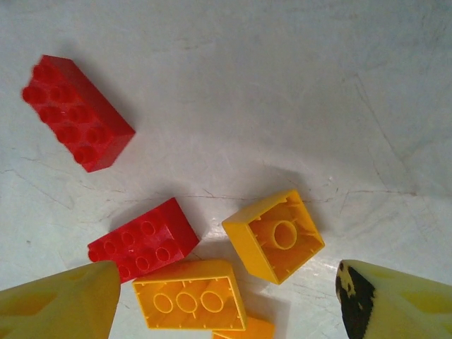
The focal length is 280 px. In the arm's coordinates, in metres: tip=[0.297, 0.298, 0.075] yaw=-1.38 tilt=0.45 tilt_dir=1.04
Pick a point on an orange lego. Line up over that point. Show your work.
Orange lego: pixel (273, 234)
Where the gripper would land: (250, 239)
Error right in the image ≈ 0.009 m
Error up in the image ≈ 0.000 m
Image right, in the arm's axes = (cos(yaw), sin(yaw)) = (cos(-1.38), sin(-1.38)) = (0.190, -0.982)
Image up, in the arm's axes = (-sin(yaw), cos(yaw)) = (0.982, 0.190)
Move = error right * image right + error up * image up = 0.009 * (0.190, -0.982) + 0.000 * (0.982, 0.190) = (0.002, -0.009) m
Goal = tip + move = (0.297, 0.298) + (0.002, -0.009) = (0.299, 0.289) m
Distance to move = sqrt(0.002^2 + (-0.009)^2) = 0.009 m
Lined up before moving (within 0.02 m)? 0.009 < 0.02, so yes
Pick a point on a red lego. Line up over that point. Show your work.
Red lego: pixel (83, 121)
Where the gripper would land: (250, 239)
Error right in the image ≈ -0.098 m
Error up in the image ≈ 0.053 m
Image right, in the arm's axes = (cos(yaw), sin(yaw)) = (cos(-1.38), sin(-1.38)) = (0.190, -0.982)
Image up, in the arm's axes = (-sin(yaw), cos(yaw)) = (0.982, 0.190)
Move = error right * image right + error up * image up = -0.098 * (0.190, -0.982) + 0.053 * (0.982, 0.190) = (0.033, 0.106) m
Goal = tip + move = (0.297, 0.298) + (0.033, 0.106) = (0.330, 0.404) m
Distance to move = sqrt(0.033^2 + 0.106^2) = 0.111 m
Lined up before moving (within 0.02 m)? 0.111 >= 0.02, so no
